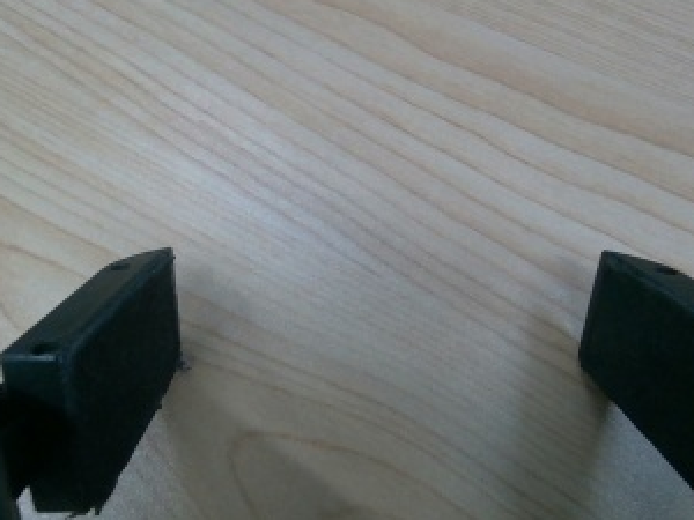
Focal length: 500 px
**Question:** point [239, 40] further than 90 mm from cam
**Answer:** yep

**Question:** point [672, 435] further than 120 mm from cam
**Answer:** nope

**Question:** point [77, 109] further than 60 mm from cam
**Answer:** yep

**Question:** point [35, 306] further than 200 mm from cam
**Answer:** nope

